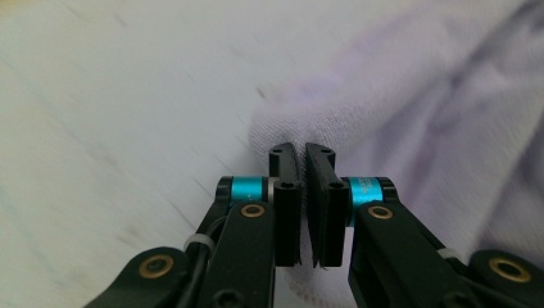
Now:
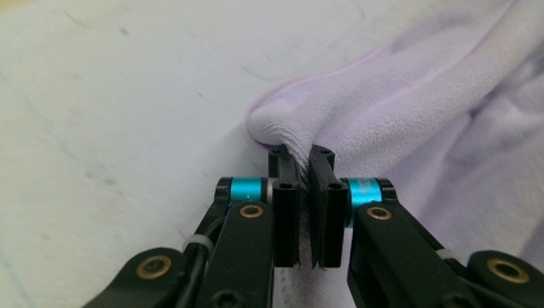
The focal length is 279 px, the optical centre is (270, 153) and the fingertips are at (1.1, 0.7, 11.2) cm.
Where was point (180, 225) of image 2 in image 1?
[180, 203]
